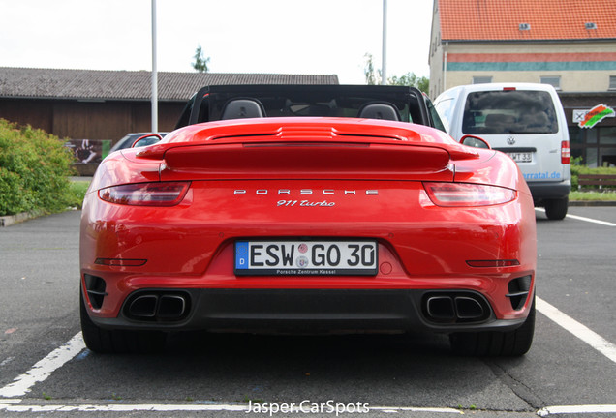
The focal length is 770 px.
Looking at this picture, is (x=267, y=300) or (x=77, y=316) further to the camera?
(x=77, y=316)

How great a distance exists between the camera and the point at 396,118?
173 inches

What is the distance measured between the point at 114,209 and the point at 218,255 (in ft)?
1.59

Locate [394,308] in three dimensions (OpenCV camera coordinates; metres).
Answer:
(0.34, 0.39, 3.07)

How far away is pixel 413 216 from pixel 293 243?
19.1 inches

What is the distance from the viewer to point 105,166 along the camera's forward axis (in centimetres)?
342

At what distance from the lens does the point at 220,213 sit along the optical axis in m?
3.07

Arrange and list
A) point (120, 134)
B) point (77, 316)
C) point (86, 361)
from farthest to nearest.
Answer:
point (120, 134) > point (77, 316) > point (86, 361)

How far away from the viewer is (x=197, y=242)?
120 inches

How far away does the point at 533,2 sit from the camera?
4694 centimetres

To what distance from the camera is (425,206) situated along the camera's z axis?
3086 millimetres

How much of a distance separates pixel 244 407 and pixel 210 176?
3.03 ft

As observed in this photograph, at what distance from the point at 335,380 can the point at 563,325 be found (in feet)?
6.03

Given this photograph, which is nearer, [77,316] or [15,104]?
[77,316]

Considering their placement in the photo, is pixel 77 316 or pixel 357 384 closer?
pixel 357 384

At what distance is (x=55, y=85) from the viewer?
40188mm

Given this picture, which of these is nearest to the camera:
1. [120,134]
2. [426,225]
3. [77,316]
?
[426,225]

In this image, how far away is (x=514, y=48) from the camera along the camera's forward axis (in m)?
44.4

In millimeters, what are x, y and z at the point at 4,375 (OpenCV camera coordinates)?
(-1337, 736, 3402)

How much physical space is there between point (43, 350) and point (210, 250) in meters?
1.35

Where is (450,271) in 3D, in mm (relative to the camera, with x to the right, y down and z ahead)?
(568, 248, 3072)

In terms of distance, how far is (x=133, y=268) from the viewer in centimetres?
311

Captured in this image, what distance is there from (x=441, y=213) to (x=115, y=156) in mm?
1480
